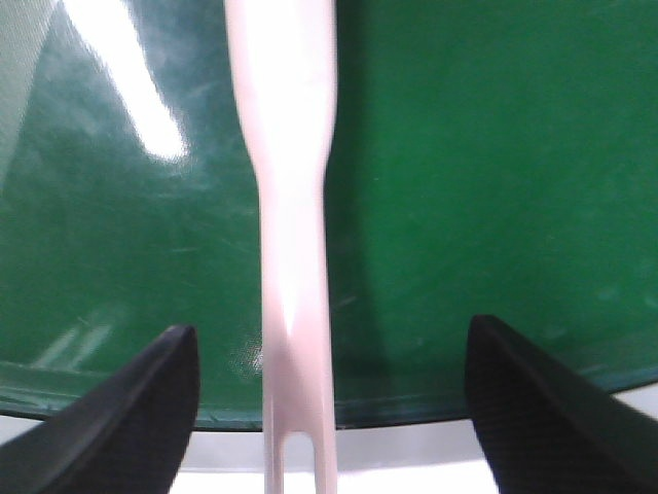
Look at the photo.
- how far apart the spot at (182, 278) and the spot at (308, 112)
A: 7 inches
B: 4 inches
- B: 4 inches
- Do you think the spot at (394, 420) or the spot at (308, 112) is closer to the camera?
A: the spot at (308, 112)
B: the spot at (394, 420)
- A: the spot at (308, 112)
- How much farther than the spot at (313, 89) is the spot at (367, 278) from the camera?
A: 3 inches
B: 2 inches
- A: 3 inches
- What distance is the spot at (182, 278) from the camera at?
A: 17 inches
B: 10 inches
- B: 10 inches
